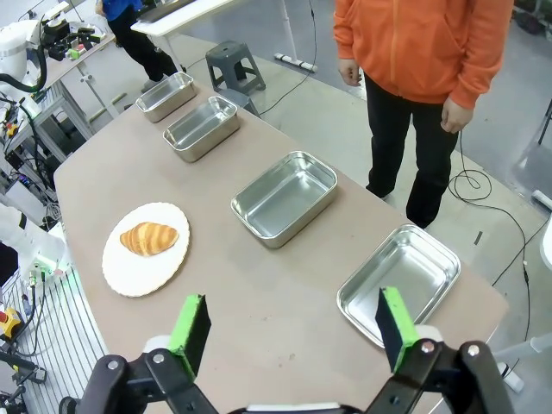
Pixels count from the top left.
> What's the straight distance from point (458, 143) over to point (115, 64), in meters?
roughly 3.962 meters
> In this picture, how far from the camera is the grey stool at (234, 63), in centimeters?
Close to 206.4 centimeters.
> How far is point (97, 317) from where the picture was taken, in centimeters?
I'd estimate 56.1 centimeters.
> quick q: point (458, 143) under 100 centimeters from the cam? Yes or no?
No
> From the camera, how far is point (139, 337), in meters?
It's roughly 0.521 meters from the lens.
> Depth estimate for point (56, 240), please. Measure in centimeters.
Estimated at 85.6 centimeters.
